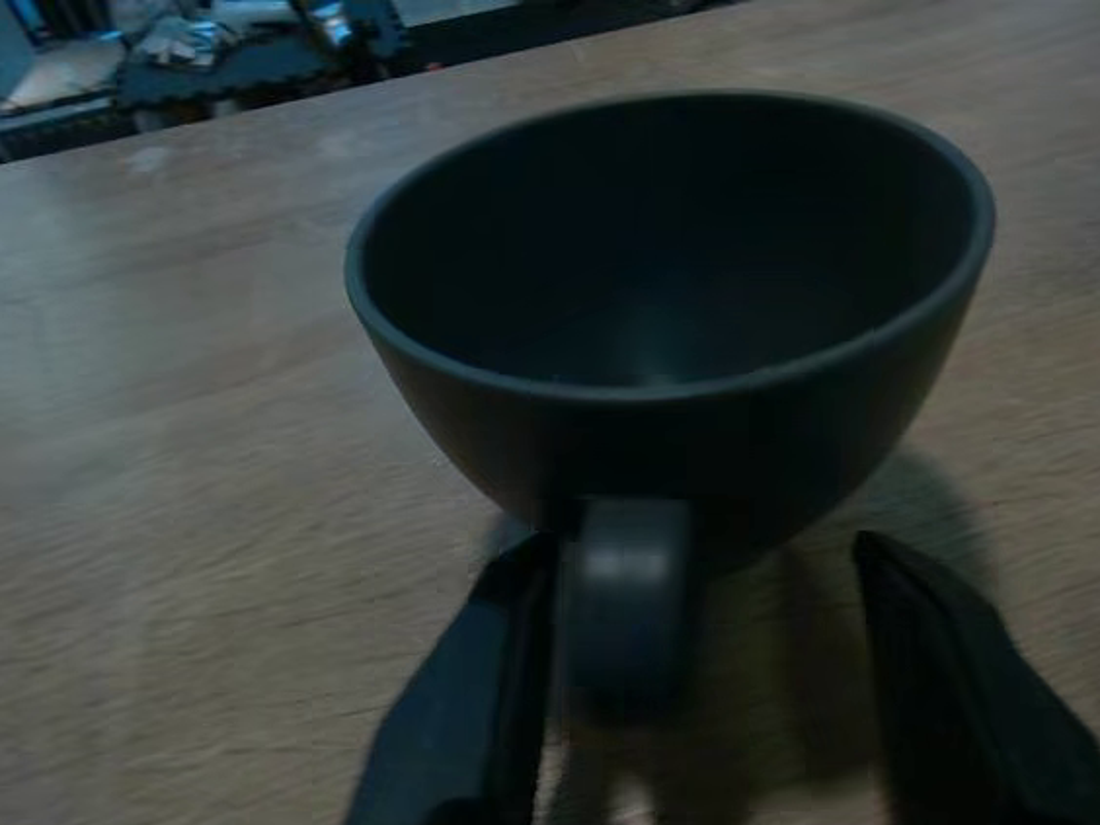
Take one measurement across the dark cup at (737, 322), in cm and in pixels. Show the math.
True size ≈ 7.6 cm
Edge pixels: (470, 479), (982, 179)
Apparent size = sqrt((982 - 470)^2 + (479 - 179)^2) = 593 px
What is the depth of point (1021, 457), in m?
0.156
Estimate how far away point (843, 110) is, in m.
0.126
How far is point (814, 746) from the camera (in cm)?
11.7
